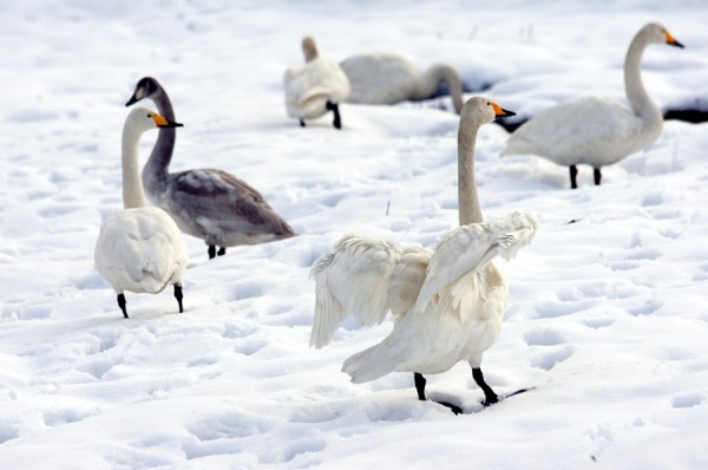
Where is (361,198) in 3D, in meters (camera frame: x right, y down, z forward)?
(0.06, -0.29, 18.03)

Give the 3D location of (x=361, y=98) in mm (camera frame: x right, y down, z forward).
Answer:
(101, -1790, 29109)

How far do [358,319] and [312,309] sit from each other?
12.2ft

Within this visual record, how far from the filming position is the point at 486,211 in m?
16.6

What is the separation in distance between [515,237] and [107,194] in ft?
40.7

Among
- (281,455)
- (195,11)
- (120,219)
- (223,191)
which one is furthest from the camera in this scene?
(195,11)

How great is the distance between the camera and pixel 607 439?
7.40 meters

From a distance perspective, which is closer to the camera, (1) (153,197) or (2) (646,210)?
(2) (646,210)

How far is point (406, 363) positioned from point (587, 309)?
9.28ft

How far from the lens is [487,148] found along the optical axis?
20719 millimetres

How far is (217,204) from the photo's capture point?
54.8 ft

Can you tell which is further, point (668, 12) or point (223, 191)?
point (668, 12)

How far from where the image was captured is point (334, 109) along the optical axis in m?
24.4

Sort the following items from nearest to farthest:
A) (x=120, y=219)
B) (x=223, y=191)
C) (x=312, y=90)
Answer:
1. (x=120, y=219)
2. (x=223, y=191)
3. (x=312, y=90)

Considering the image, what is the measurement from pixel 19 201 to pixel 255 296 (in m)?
6.78

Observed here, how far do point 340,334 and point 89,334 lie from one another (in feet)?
4.96

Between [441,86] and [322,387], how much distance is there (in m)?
20.8

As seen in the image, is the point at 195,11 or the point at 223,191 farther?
the point at 195,11

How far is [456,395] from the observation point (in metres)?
9.57

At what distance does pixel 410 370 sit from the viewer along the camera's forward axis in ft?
29.1

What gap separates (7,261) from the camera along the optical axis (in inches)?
663

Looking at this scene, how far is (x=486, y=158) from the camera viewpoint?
66.3 feet

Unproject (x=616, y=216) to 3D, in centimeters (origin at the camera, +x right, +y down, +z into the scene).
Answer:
(178, -12, 1502)
